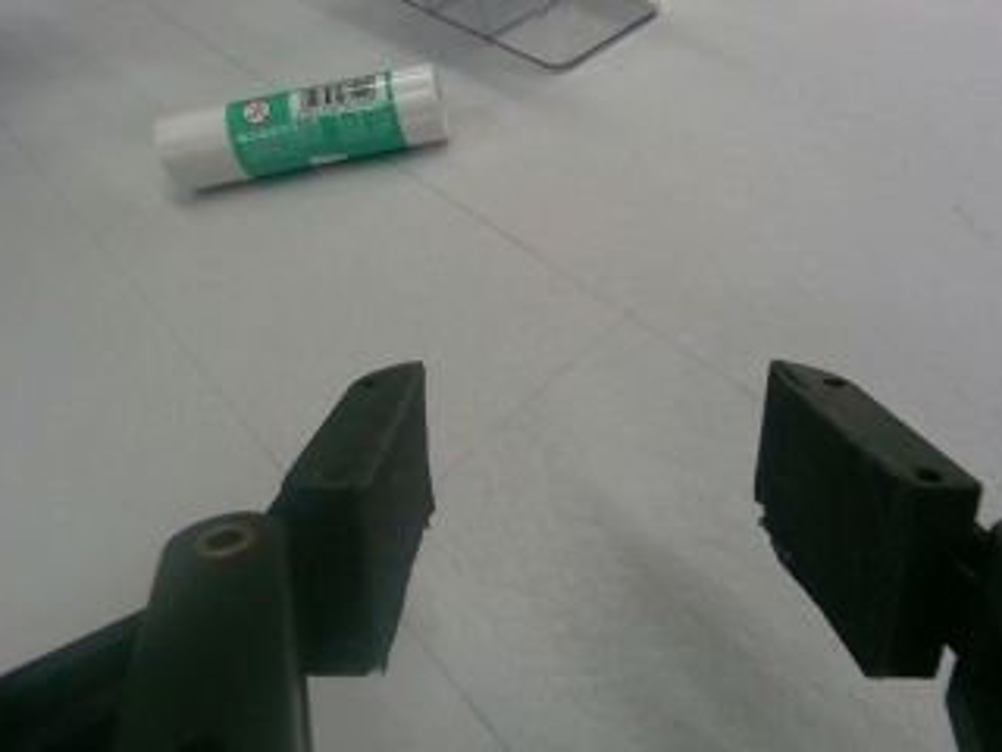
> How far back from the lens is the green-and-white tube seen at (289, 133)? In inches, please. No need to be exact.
9 in
